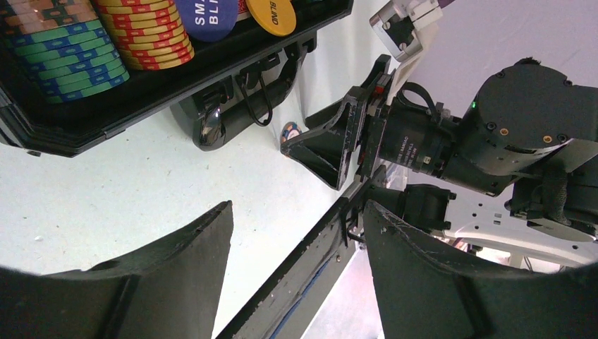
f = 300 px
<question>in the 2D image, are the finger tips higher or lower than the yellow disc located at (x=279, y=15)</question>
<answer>Lower</answer>
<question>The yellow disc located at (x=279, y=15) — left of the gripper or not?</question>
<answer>Yes</answer>
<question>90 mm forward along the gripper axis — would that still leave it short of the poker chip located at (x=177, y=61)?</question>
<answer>No</answer>
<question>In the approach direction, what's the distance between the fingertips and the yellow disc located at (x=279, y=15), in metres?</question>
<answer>0.164 m</answer>
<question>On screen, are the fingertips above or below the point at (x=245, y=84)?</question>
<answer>Below</answer>
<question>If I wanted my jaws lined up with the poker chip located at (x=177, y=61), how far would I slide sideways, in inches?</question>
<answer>2.6 in left</answer>
